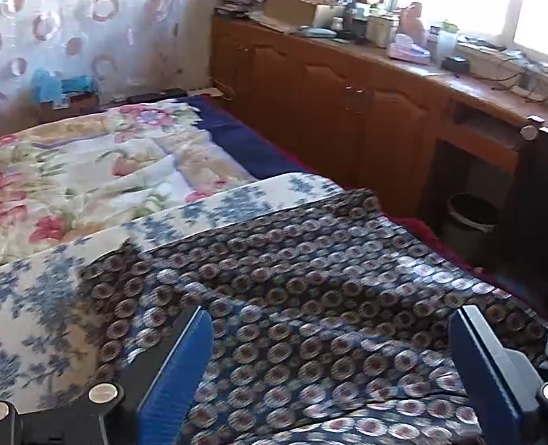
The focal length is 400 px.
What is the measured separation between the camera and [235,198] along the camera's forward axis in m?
0.48

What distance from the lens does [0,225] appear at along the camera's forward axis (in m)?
0.76

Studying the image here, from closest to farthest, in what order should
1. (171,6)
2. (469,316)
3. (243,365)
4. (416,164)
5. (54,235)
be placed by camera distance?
(469,316), (243,365), (54,235), (416,164), (171,6)

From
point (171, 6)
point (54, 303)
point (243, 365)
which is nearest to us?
point (243, 365)

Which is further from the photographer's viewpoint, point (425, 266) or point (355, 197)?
point (355, 197)

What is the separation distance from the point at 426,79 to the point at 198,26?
1.31m

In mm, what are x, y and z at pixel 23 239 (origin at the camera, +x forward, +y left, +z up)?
(732, 532, -37)

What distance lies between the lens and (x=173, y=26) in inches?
74.12

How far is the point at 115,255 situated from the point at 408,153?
1274 mm

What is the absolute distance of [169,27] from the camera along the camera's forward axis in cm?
187.1

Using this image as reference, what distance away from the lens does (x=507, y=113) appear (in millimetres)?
1085

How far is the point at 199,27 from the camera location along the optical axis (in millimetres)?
1978

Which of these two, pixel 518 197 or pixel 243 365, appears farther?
pixel 518 197

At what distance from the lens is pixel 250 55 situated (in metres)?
1.86

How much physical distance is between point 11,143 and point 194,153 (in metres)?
0.63

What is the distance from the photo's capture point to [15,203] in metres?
0.84

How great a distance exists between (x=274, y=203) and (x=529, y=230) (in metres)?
0.67

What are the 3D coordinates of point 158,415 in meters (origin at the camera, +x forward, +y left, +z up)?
(0.079, 0.027, -0.042)

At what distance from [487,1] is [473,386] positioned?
1.77 metres

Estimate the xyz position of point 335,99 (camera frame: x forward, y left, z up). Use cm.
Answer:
(157.3, -24.3, 49.9)

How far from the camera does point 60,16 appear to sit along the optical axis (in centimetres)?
151.7

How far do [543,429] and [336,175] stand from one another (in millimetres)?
1687

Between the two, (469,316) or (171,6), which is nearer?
(469,316)
